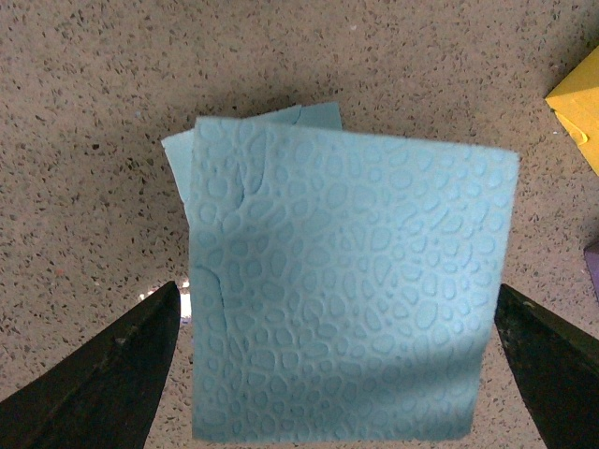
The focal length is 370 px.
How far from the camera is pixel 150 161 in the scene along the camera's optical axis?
0.170 metres

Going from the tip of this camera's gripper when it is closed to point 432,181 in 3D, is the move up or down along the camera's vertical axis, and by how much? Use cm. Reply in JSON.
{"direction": "up", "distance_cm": 2.7}

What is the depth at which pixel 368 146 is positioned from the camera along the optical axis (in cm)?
6.6

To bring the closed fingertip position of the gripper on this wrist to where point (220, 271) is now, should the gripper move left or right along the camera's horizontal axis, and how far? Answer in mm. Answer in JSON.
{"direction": "left", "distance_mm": 24}

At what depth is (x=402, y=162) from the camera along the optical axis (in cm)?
6.7

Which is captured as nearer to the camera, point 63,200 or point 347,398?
point 347,398

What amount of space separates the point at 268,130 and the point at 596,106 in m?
0.190

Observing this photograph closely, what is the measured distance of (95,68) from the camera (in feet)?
0.530

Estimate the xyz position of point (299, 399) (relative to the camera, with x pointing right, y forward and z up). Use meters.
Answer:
(0.000, 0.070, -0.032)

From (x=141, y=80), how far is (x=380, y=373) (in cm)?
15.8

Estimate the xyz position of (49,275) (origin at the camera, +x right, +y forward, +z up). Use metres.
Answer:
(-0.114, 0.169, -0.021)

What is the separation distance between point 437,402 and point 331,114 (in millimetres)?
92

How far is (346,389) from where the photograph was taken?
0.072m

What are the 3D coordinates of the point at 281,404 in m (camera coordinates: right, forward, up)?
(-0.003, 0.070, -0.033)

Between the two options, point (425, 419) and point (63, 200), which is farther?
point (63, 200)

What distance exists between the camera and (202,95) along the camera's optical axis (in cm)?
17.0

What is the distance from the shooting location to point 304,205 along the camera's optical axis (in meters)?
0.066

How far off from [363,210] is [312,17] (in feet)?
0.474

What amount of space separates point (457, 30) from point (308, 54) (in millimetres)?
78

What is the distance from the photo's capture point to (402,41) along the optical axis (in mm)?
183

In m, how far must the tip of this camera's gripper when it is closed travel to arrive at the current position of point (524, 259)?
0.160

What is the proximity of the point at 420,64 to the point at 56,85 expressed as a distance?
0.169 meters

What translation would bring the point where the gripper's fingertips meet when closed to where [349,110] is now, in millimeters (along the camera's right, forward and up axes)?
(14, 81, 77)

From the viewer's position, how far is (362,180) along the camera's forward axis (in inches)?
2.63
